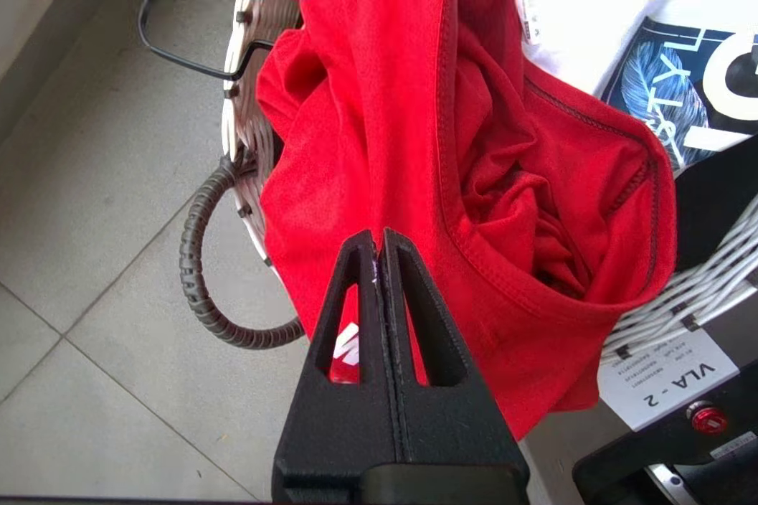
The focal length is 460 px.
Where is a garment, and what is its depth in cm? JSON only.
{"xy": [448, 178], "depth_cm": 19.0}
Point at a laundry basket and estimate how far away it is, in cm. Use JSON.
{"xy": [721, 280], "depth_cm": 28.5}
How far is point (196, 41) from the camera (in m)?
0.579
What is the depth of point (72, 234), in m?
0.689
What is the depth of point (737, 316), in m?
0.372
